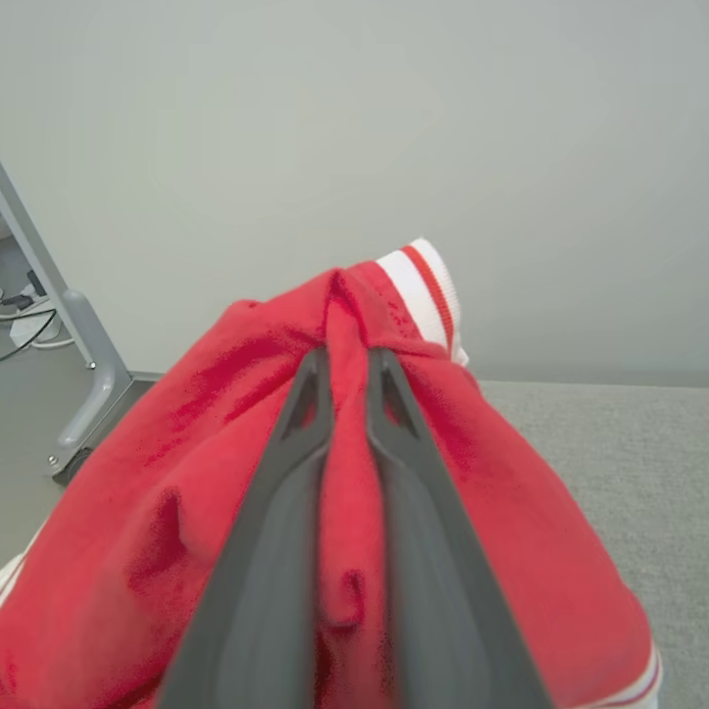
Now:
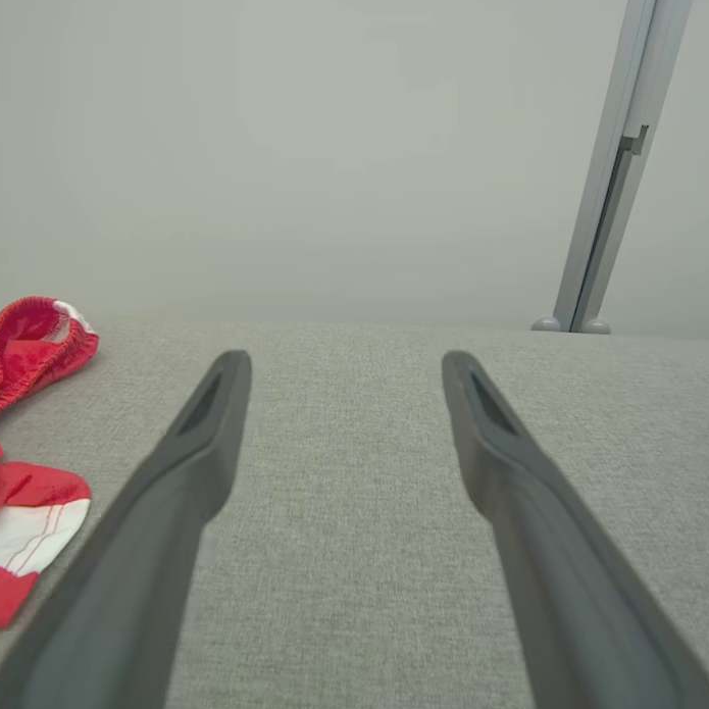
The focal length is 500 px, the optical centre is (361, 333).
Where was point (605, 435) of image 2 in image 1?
out of view
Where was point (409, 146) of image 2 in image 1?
[658, 96]
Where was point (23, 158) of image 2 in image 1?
[157, 156]
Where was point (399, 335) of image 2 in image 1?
out of view
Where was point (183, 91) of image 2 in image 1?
[340, 53]
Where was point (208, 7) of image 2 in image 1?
out of view
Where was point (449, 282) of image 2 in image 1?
[691, 272]
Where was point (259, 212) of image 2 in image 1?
[437, 199]
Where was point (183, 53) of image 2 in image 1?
[339, 1]
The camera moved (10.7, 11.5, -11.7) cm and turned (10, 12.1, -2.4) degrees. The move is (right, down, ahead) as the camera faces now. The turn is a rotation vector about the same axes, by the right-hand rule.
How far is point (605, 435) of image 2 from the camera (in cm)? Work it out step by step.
Same point in image 1: out of view, so can't triangulate
Estimated depth ≈ 28.9 cm
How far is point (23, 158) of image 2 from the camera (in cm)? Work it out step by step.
Same point in image 1: (157, 156)
Lens distortion: too large to triangulate
Estimated depth ≈ 65.4 cm
